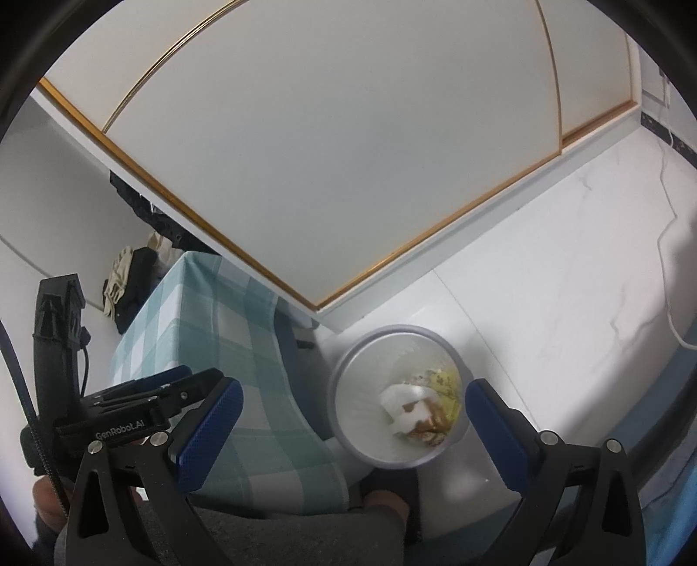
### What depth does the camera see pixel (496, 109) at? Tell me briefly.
325 millimetres.

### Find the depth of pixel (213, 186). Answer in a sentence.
It's 302 millimetres away.

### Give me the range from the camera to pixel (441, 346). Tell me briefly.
Somewhere near 348 millimetres.

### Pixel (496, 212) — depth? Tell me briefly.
525 millimetres or so.

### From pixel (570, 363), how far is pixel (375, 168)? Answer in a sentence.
That's roughly 506 millimetres.

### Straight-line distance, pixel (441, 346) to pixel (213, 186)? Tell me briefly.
Approximately 377 millimetres.

